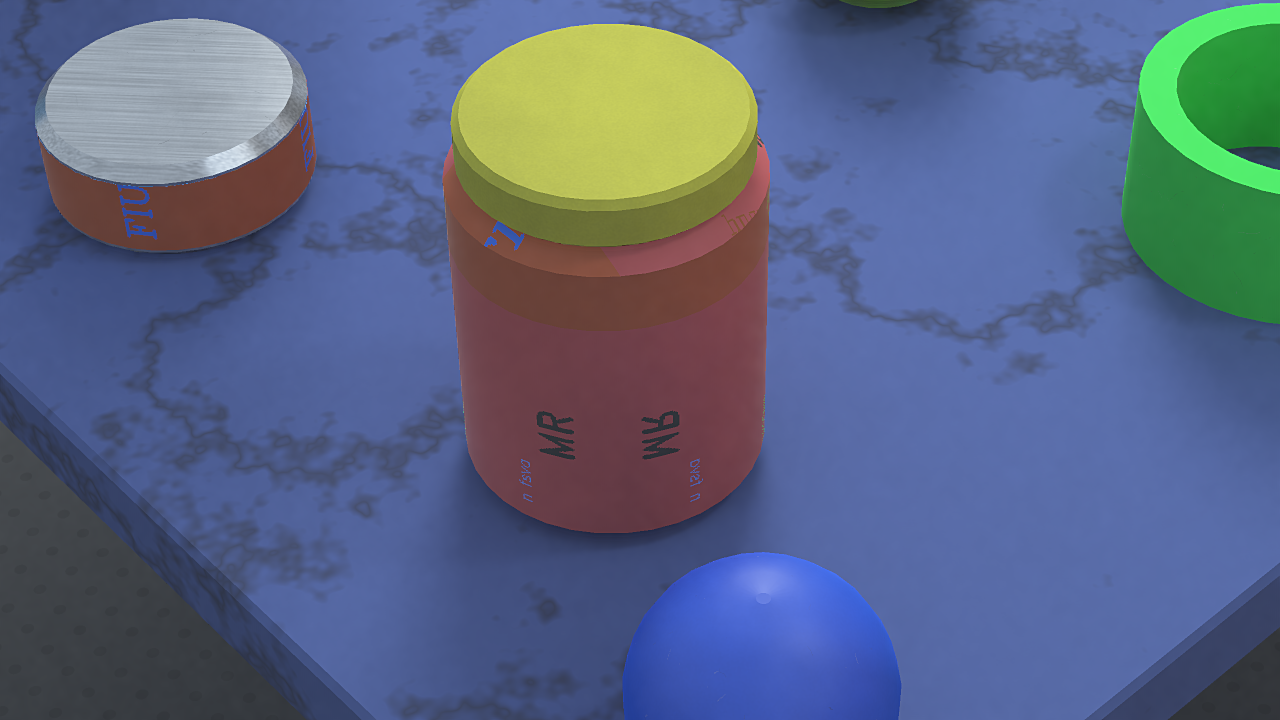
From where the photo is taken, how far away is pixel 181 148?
751 millimetres

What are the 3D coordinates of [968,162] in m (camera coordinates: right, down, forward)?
(0.106, -0.064, 0.796)

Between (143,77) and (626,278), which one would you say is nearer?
(626,278)

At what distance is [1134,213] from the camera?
0.757 m

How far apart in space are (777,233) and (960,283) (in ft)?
0.197

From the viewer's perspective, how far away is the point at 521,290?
618mm

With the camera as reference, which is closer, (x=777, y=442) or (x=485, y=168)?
(x=485, y=168)

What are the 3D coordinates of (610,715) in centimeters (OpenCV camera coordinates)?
(-0.8, 9.1, 63.1)

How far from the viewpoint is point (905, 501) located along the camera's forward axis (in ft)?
2.247

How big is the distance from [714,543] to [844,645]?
110 millimetres

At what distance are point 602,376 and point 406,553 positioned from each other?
0.278 ft

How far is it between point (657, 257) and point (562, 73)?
6.1cm

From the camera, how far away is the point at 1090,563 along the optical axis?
667mm

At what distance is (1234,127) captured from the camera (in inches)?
31.20

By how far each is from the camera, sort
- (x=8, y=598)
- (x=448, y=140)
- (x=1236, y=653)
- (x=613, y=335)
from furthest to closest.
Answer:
1. (x=8, y=598)
2. (x=448, y=140)
3. (x=1236, y=653)
4. (x=613, y=335)

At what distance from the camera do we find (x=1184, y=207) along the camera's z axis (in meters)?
0.729

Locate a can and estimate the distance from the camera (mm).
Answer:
(176, 136), 756 mm

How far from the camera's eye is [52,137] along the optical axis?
2.489 feet
